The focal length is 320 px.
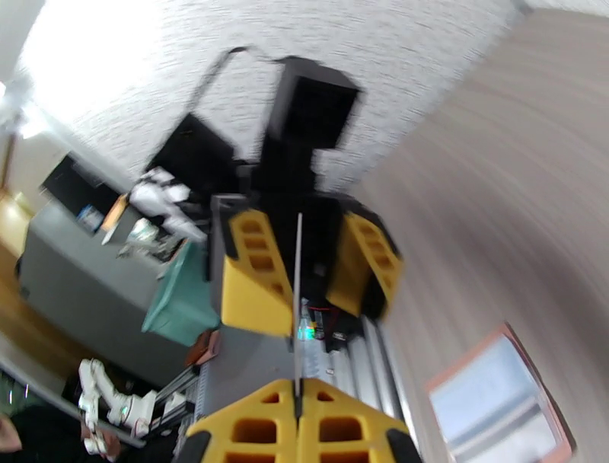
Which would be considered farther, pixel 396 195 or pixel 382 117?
pixel 382 117

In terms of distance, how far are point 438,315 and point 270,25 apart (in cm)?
60.7

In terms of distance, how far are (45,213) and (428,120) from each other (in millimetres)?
2100

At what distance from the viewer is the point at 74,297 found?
1591mm

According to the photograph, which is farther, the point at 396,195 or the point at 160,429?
the point at 160,429

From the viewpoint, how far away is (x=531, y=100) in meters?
0.349

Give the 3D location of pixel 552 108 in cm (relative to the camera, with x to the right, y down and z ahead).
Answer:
(35.0, -17.9, 30.8)

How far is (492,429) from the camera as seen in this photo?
0.638ft

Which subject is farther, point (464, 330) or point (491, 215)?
point (491, 215)

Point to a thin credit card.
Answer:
[298,290]

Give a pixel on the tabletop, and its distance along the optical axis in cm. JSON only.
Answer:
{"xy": [494, 189], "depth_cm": 35.0}

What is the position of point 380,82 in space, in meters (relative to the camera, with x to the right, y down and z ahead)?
(0.167, -0.334, 0.625)

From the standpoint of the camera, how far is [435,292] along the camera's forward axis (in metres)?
0.350

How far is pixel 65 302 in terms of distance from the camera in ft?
5.266

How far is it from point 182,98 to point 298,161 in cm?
54.6

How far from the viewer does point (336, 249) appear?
20.0cm

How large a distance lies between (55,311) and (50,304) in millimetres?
63

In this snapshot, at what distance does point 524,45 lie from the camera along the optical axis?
1.339ft

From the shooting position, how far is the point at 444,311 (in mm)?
323
